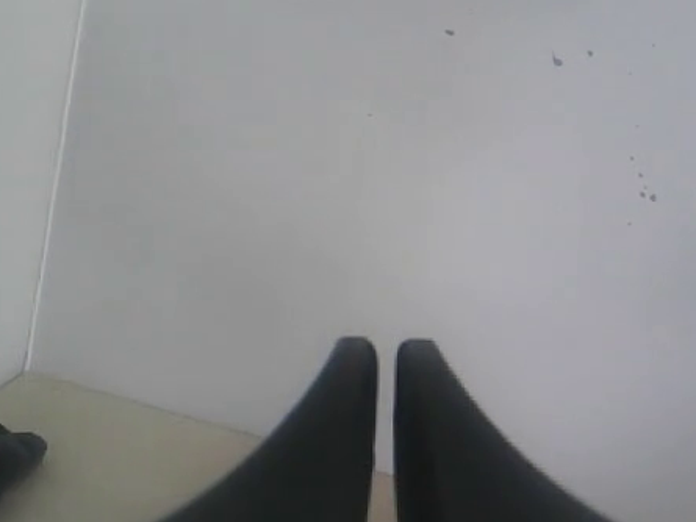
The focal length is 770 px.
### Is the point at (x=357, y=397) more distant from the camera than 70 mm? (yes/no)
yes

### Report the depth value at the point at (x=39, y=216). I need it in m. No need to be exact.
0.78 m

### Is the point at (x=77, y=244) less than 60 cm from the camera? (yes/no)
no

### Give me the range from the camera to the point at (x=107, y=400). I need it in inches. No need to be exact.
35 in

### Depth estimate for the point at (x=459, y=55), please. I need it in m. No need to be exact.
0.64 m

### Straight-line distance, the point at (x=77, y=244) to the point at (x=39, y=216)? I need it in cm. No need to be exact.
4 cm

